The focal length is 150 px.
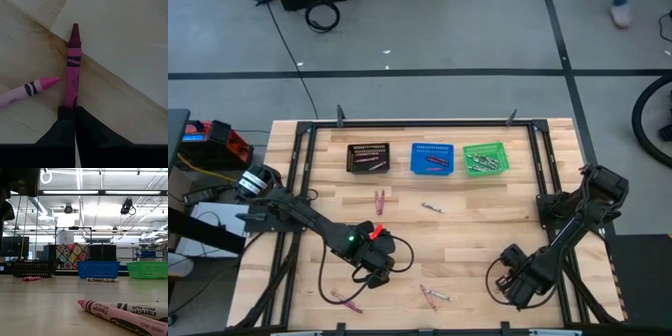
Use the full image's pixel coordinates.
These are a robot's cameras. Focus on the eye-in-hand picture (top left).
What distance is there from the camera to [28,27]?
86mm

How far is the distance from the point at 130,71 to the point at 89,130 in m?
0.056

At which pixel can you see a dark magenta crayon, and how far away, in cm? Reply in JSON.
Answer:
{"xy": [73, 66], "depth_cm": 9.2}

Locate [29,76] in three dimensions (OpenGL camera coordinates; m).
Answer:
(-0.035, 0.005, -0.095)

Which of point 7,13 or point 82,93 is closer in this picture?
point 7,13

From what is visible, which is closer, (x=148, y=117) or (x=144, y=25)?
(x=144, y=25)

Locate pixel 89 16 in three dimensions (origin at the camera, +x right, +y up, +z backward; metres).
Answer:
(0.003, 0.040, -0.092)

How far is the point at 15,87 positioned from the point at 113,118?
0.075 metres

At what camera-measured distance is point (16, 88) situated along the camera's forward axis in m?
0.092

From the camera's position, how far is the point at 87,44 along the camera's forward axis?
97 mm

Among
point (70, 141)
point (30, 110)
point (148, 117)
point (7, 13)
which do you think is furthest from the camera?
point (148, 117)

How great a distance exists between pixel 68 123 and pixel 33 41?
0.053 m

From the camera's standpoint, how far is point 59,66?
9.7cm

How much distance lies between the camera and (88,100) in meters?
0.110

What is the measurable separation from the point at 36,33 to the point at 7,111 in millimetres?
56

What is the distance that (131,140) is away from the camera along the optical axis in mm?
130

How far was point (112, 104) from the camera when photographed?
115 millimetres

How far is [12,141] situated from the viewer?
10.7 cm
